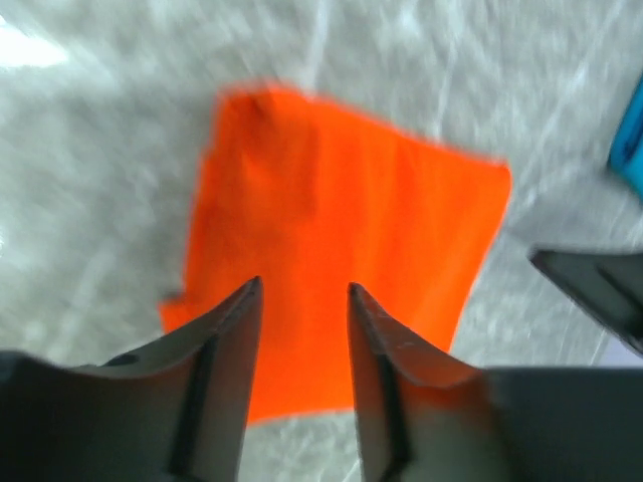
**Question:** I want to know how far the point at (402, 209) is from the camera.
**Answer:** approximately 0.256 m

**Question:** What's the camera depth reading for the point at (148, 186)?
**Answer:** approximately 0.201 m

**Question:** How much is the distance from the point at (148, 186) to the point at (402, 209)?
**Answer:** approximately 0.152 m

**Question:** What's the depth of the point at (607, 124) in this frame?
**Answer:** approximately 0.410 m

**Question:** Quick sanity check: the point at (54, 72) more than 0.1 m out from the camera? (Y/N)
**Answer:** Y

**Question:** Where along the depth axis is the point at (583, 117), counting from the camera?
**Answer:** approximately 0.383 m

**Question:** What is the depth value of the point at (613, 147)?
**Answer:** approximately 0.425 m

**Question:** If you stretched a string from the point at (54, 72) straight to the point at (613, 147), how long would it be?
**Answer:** approximately 0.507 m

